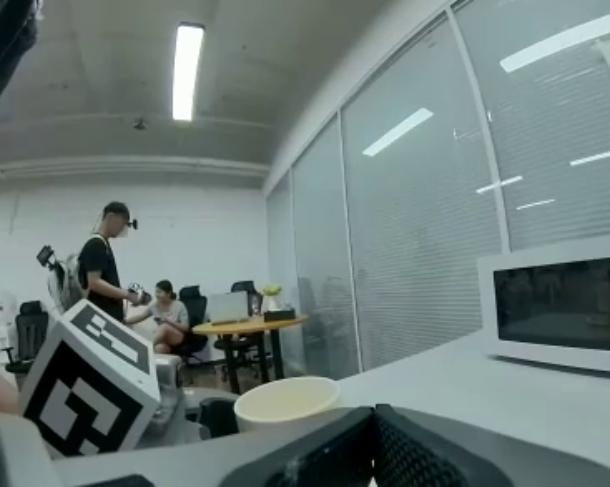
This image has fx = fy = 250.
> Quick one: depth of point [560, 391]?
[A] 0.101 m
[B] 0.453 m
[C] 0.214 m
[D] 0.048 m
[C] 0.214 m
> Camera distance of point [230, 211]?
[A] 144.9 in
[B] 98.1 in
[A] 144.9 in
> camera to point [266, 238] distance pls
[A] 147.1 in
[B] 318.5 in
[A] 147.1 in
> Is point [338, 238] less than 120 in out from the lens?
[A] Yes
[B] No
[A] Yes
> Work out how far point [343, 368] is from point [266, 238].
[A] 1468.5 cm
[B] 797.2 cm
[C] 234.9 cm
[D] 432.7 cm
[C] 234.9 cm
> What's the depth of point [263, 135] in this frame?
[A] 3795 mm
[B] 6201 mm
[A] 3795 mm
